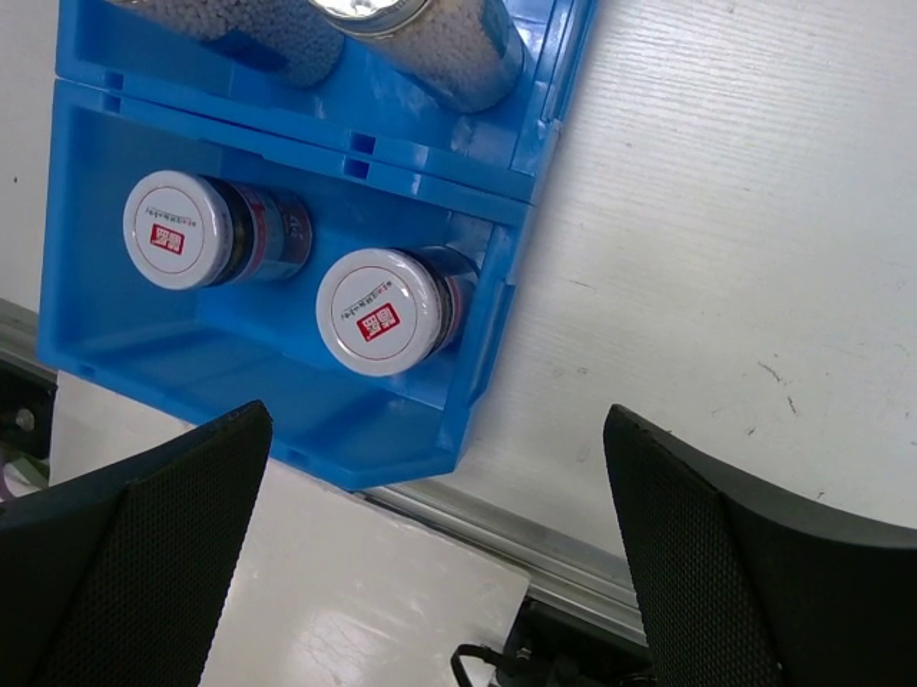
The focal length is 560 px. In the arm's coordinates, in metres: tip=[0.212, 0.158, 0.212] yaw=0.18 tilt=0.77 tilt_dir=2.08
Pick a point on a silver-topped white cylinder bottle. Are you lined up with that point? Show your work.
Silver-topped white cylinder bottle: at (460, 49)
Spot straight below the gripper: (548, 327)
Gap right in the image ≈ -0.027 m
Gap up in the image ≈ 0.129 m
Image right, in the arm's axes = (cos(yaw), sin(yaw)) = (cos(0.18), sin(0.18)) = (0.984, 0.179)
Image up, in the arm's axes = (-sin(yaw), cos(yaw)) = (-0.179, 0.984)
Move = gap right × image right + gap up × image up = -0.027 × (0.984, 0.179) + 0.129 × (-0.179, 0.984) = (-0.050, 0.122) m
Goal = tip + move = (0.212, 0.158) + (-0.050, 0.122) = (0.162, 0.280) m
Distance to move = √((-0.050)² + 0.122²) = 0.132 m
Lined up (within 0.02 m)? 0.132 ≥ 0.02, so no
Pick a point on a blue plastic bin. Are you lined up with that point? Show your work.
Blue plastic bin: at (192, 354)
Spot straight below the gripper: (548, 327)
Gap right in the image ≈ -0.215 m
Gap up in the image ≈ -0.020 m
Image right, in the arm's axes = (cos(yaw), sin(yaw)) = (cos(0.18), sin(0.18)) = (0.984, 0.179)
Image up, in the arm's axes = (-sin(yaw), cos(yaw)) = (-0.179, 0.984)
Move = gap right × image right + gap up × image up = -0.215 × (0.984, 0.179) + (-0.020) × (-0.179, 0.984) = (-0.208, -0.058) m
Goal = tip + move = (0.212, 0.158) + (-0.208, -0.058) = (0.004, 0.100) m
Distance to move = √((-0.208)² + (-0.058)²) = 0.216 m
Lined up (within 0.02 m)? 0.216 ≥ 0.02, so no
